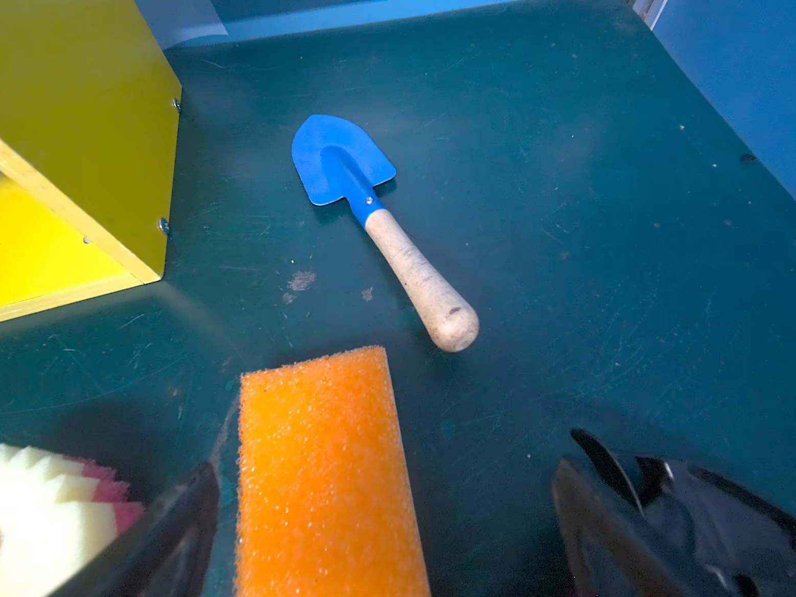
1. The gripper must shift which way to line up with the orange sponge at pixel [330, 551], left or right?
Left.
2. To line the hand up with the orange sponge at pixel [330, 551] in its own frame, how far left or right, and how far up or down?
Left: 16 mm, down: 51 mm.
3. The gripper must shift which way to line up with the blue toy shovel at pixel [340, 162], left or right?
Left.
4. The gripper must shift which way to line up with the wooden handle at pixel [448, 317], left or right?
Right.
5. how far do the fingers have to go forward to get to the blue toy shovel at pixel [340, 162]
About 184 mm.
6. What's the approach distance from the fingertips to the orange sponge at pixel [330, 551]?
About 8 mm.
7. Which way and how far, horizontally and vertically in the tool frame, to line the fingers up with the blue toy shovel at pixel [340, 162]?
Left: 23 mm, up: 49 mm.
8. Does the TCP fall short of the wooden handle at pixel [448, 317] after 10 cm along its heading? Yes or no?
No.
